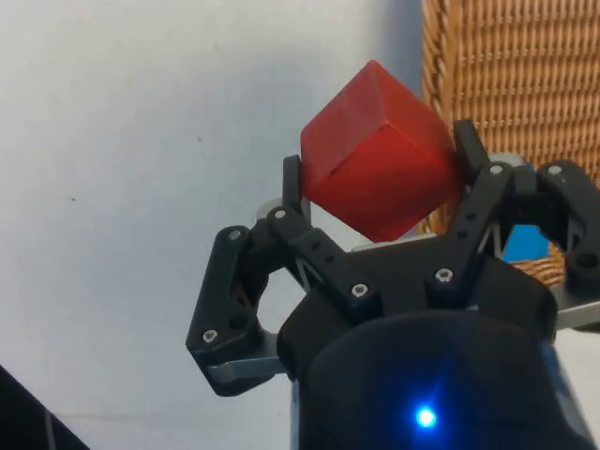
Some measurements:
The point at <126, 50> nearer to the lens than the point at <204, 435>? Return a boolean.
=> true
i need the depth for the point at <94, 202>
(Unit: m) Leave out the unit.
=> 0.444
By how much does the camera's distance to the point at <157, 209> exceed its distance to the point at <550, 87> in m? Leave out the unit.
=> 0.073
does the point at <544, 120> sit further than 0.6 m away from the lens
Return a boolean.
=> false
In this picture, how far from the camera is the point at <537, 142> in m? Leave out the unit.
=> 0.406
